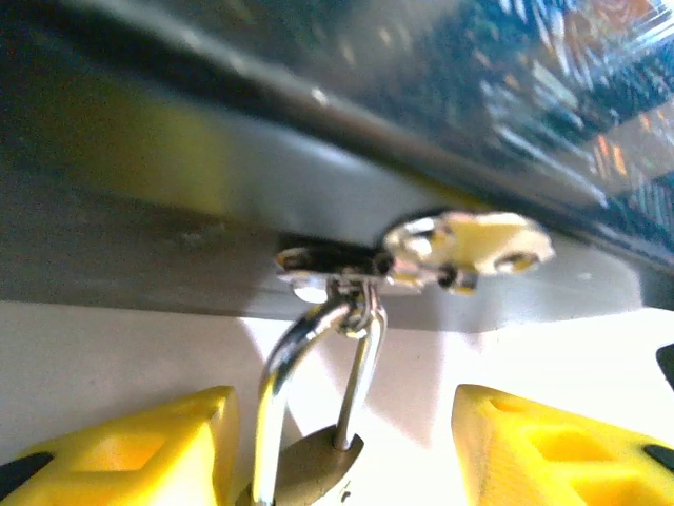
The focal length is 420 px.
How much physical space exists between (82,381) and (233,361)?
0.03 meters

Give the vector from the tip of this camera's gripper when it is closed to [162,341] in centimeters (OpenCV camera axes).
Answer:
(-4.2, -1.5, 0.1)

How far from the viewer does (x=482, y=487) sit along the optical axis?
2.97 inches

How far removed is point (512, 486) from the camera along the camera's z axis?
63 mm

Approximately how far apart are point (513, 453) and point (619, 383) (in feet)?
0.77

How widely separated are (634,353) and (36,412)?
316 mm

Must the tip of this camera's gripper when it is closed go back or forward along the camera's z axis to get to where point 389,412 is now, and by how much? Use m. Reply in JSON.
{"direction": "forward", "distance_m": 0.037}

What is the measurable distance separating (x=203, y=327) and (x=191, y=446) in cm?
3.7

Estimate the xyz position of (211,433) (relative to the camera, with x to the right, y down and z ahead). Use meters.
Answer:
(-0.024, 0.034, 0.077)

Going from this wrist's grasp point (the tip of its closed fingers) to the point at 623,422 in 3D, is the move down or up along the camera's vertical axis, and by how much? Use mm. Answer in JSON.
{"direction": "down", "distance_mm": 62}

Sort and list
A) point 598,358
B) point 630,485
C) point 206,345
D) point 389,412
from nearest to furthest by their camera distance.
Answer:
point 630,485
point 206,345
point 389,412
point 598,358

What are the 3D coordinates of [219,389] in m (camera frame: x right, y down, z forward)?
(-0.025, 0.029, 0.088)

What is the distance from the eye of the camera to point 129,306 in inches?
3.51

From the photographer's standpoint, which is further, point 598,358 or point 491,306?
point 598,358

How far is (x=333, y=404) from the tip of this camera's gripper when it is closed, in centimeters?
2.7

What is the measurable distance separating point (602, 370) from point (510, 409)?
0.20 m

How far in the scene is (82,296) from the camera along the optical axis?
0.261ft

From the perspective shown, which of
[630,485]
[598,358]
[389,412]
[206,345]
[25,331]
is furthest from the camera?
[598,358]

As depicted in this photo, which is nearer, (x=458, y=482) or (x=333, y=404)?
(x=333, y=404)

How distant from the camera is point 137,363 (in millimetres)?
90

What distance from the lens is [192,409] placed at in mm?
80

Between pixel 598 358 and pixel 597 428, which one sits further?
pixel 598 358

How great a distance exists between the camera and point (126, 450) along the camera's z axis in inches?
2.85

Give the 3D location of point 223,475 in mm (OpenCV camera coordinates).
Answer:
(-23, 46, 84)

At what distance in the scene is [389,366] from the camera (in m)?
0.14

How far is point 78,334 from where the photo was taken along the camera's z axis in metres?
0.09
